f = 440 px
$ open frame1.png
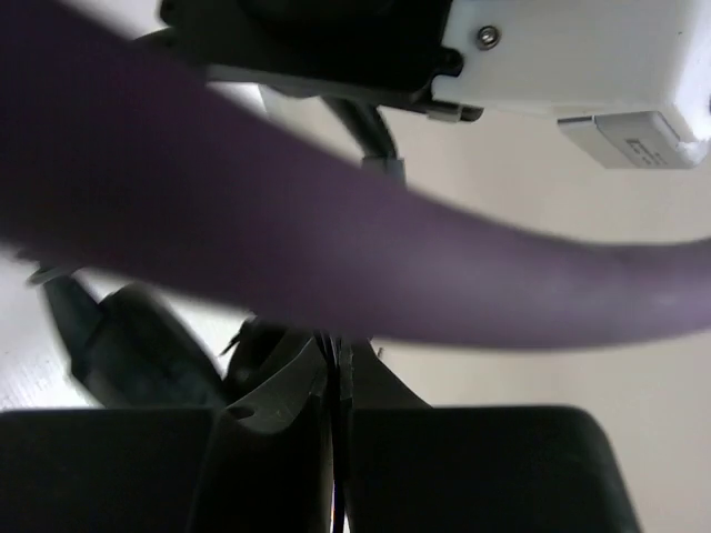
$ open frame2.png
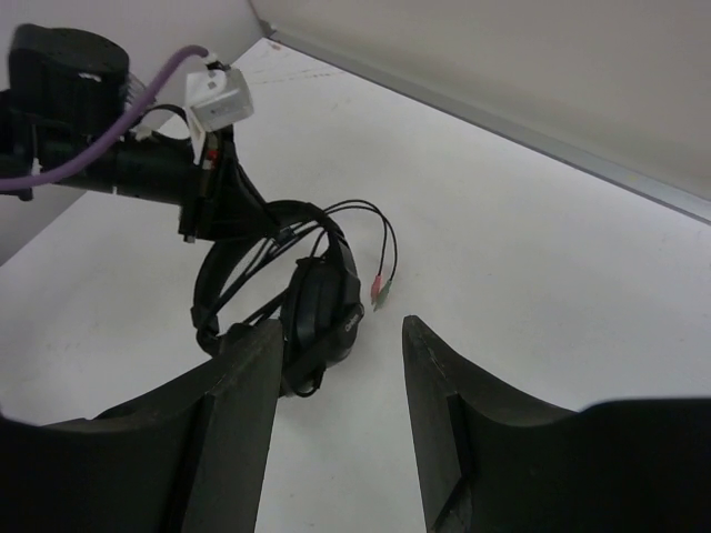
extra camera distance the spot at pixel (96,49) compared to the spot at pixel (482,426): 24 cm
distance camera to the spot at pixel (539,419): 6 cm
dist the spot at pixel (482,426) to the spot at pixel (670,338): 41 cm
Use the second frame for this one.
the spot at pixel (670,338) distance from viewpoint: 38 cm
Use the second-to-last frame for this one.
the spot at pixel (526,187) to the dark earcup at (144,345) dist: 40 cm
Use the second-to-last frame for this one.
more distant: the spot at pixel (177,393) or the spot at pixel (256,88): the spot at pixel (256,88)
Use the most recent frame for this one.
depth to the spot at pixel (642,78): 40 cm
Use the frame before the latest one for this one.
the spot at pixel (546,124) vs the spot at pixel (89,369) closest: the spot at pixel (89,369)
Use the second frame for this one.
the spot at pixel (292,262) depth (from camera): 55 cm
